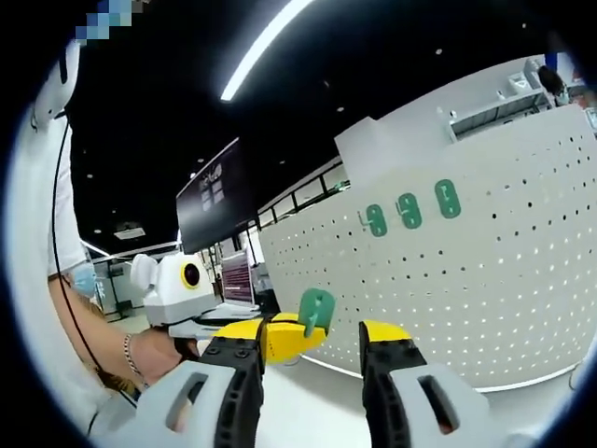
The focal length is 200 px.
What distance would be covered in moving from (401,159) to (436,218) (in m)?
2.672

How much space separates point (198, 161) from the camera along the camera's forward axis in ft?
8.954

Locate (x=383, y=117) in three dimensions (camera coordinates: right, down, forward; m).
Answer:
(1.110, -1.691, 2.479)

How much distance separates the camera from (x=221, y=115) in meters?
2.050

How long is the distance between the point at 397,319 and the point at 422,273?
0.088 metres

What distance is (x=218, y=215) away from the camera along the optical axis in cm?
74.0

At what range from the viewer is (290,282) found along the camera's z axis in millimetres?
444

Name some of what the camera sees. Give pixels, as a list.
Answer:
- white perforated mounting board [485,299]
- small green plate [315,310]

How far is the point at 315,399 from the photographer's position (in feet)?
0.959

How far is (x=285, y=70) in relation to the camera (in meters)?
1.687

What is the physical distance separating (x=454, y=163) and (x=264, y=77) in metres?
2.364

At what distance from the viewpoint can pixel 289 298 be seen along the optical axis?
461 mm

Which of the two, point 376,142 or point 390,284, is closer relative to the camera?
point 390,284

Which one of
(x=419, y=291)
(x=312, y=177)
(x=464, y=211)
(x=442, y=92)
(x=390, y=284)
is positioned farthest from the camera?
(x=312, y=177)

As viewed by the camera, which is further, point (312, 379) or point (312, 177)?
point (312, 177)

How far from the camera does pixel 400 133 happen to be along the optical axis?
2.346 meters

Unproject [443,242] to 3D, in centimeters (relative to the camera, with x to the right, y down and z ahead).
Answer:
(15.9, 1.5, 19.7)

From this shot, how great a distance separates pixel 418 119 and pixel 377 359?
296.2 centimetres
